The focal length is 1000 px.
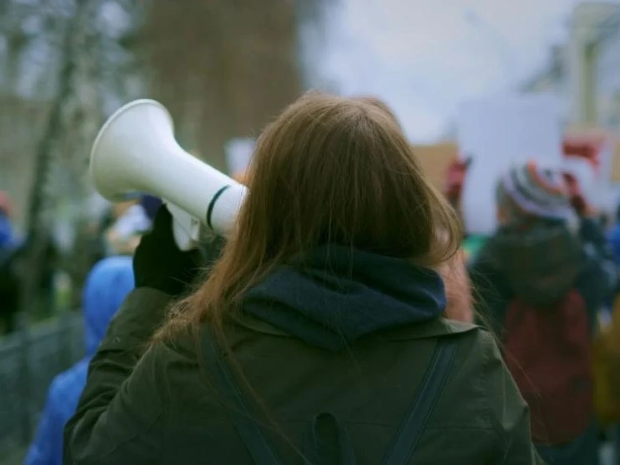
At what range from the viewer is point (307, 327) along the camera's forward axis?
145 centimetres

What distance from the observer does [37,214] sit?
1024cm

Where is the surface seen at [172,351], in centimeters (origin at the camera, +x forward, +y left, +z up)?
(149, 21, -18)

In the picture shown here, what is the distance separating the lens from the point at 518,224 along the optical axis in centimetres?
360

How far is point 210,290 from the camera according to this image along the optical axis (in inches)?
60.6

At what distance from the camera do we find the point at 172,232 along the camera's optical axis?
1880 mm

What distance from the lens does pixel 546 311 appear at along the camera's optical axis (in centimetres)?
363

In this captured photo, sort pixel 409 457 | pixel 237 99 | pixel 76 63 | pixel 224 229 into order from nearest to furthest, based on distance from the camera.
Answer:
pixel 409 457, pixel 224 229, pixel 76 63, pixel 237 99

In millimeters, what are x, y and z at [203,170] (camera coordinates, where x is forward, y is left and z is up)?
(1910, 205, 118)

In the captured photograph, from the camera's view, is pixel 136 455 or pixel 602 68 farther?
pixel 602 68

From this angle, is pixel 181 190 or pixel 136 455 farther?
pixel 181 190

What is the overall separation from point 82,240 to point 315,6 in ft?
56.7

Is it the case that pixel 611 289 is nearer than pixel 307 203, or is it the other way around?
pixel 307 203

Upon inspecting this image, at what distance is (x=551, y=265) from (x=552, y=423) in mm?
559

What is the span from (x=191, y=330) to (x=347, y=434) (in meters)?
0.28

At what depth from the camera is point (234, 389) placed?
1445 mm

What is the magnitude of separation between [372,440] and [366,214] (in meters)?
0.33

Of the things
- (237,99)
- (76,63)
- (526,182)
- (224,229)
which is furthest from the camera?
(237,99)

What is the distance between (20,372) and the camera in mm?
7241

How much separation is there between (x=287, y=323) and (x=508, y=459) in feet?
1.25

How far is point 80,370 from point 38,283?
30.7 ft

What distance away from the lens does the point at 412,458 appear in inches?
55.9

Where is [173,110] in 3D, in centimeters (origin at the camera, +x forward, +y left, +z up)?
(2124, 290, 260)
